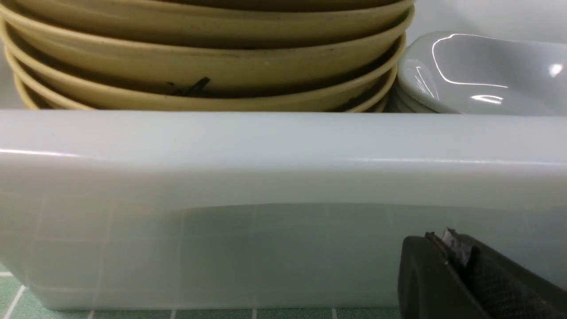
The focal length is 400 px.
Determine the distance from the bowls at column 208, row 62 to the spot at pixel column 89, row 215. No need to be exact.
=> 6 cm
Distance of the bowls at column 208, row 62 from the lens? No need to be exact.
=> 13 cm
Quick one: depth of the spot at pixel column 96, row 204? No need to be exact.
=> 12 cm
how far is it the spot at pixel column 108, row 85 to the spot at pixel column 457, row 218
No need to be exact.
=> 12 cm
